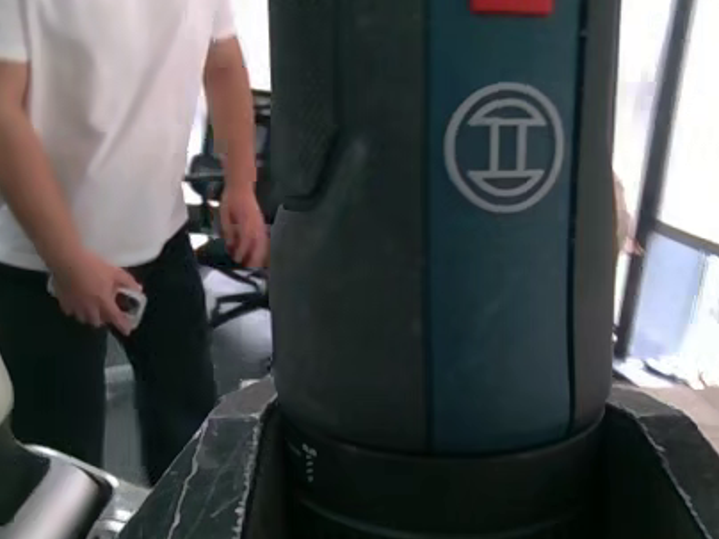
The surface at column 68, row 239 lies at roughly 900mm from the camera.
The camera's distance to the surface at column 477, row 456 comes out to 68mm.
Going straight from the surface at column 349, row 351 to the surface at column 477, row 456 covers 16mm.
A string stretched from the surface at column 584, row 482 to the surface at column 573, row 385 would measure 14mm.
